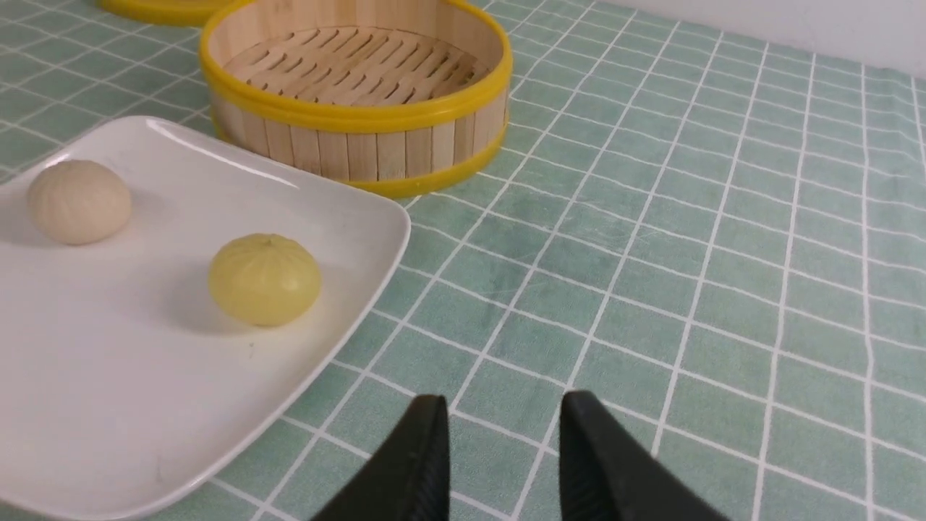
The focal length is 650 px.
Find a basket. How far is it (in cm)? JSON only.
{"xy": [362, 147], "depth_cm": 41.7}
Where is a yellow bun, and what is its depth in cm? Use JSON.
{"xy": [265, 279], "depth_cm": 32.7}
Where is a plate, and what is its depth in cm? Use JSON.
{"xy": [145, 405], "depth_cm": 30.9}
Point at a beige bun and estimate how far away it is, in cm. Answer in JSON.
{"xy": [79, 200], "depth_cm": 36.7}
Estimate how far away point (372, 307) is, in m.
0.371
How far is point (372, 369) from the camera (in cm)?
33.8
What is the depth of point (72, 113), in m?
0.500
